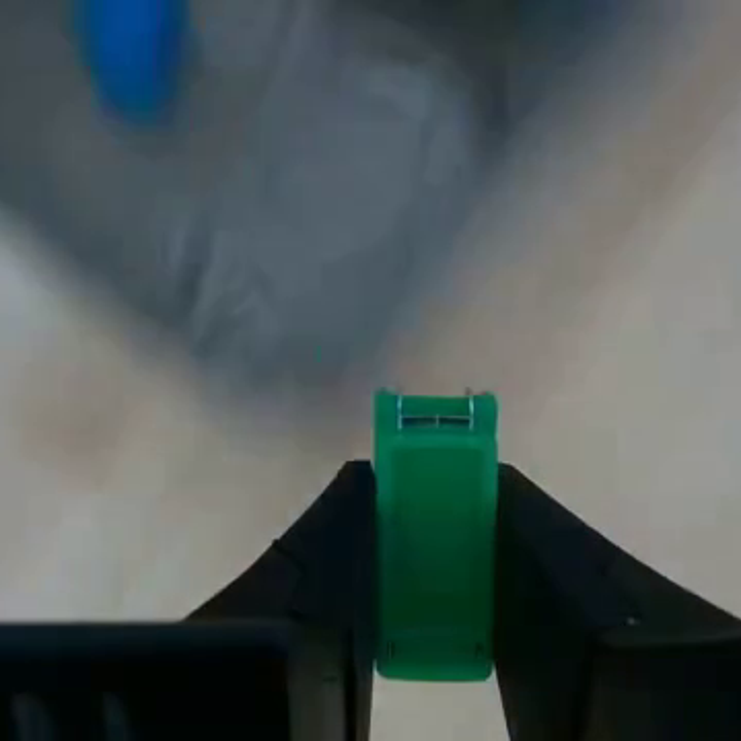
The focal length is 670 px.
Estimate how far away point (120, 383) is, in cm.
20.0
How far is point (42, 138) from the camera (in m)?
0.196
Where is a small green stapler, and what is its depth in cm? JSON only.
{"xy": [435, 538], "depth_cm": 8.6}
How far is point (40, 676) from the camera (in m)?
0.036
